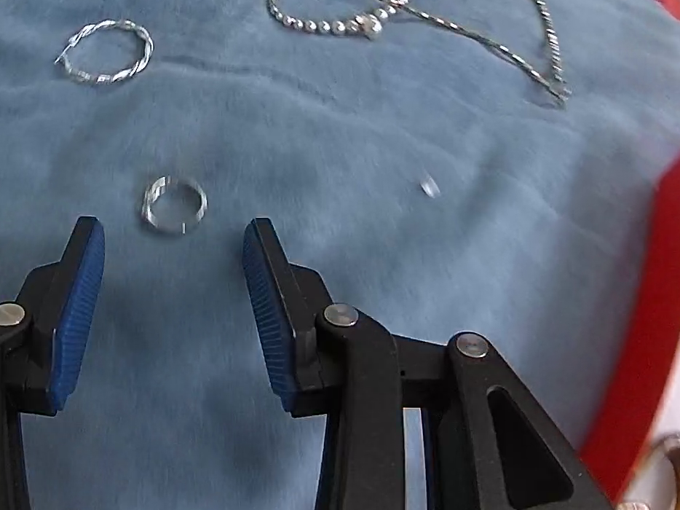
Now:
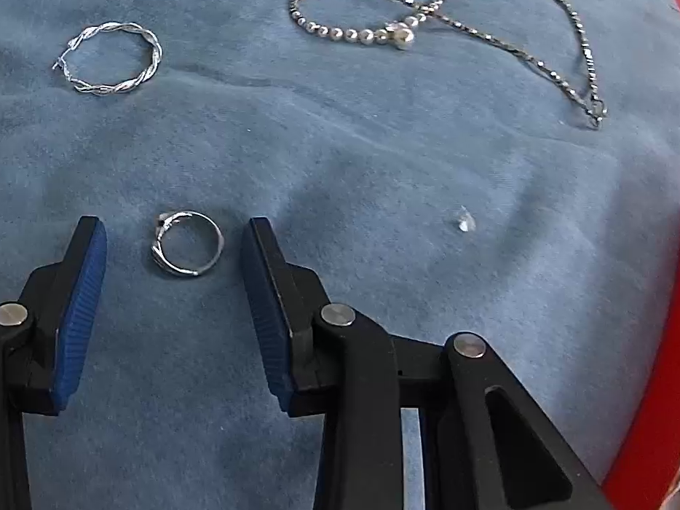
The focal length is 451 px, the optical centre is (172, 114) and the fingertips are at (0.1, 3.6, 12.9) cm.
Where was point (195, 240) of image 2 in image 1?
[181, 203]
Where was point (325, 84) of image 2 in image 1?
[299, 70]
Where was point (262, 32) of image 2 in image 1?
[243, 26]
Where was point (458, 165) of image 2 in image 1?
[422, 138]
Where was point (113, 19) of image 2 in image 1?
[109, 17]
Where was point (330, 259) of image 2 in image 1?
[307, 214]
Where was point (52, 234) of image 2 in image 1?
[56, 211]
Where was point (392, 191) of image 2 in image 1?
[361, 158]
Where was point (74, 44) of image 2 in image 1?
[74, 41]
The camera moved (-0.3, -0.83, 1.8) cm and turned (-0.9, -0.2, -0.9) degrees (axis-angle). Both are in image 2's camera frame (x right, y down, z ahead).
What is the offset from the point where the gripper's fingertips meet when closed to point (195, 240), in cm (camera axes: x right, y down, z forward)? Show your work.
Match in image 1: (181, 203)
Lens distortion: small
Without the rotation = (181, 203) rotated by (0.9, 0.2, 0.9) degrees = (181, 196)
Parallax in y = 196 - 240 = -44 px
Pixels from centre = 196 - 114 = 82 px
Depth = (focal length * move down - pixels from centre * move ahead) / parallax = (451 * (-0.83) - 82 * 1.8) / (-44) = (-374.33 - 147.6) / (-44) = -521.93 / (-44) = 11.9 cm
Right of the camera = (x - centre x) * depth / focal length = (195 - 172) * 11.9 / 451 = 0.6 cm
Down from the camera = (y - centre y) * depth / focal length = (240 - 114) * 11.9 / 451 = 3.3 cm
Offset = (right, down, depth) - fingertips = (0.6, 3.3, 11.9) - (0.1, 3.6, 12.9) = (0.5, -0.3, -1.0) cm
Is that point where the fingertips would close? yes
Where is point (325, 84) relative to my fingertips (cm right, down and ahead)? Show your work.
Match in image 1: (299, 70)
Lens distortion: too large to triangulate
Estimated depth ~ 14.6 cm
Right of the camera ~ 5.2 cm
Down from the camera ~ -1.0 cm
Offset = (right, down, depth) - fingertips = (5.2, -1.0, 14.6) - (0.1, 3.6, 12.9) = (5.1, -4.6, 1.7) cm
Is that point where the fingertips would close? no
